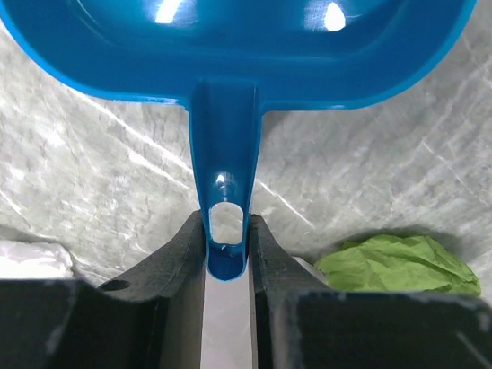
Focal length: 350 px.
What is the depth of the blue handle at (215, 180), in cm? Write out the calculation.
Actual size ~ 1.9 cm
Edges: (195, 180), (253, 180)
Size in pixels = 253 - 195 = 58 px
Depth = focal length * actual size / size in pixels = 350 * 1.9 / 58 = 11.5 cm
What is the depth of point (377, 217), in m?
0.194
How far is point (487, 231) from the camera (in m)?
0.200
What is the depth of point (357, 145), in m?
0.157
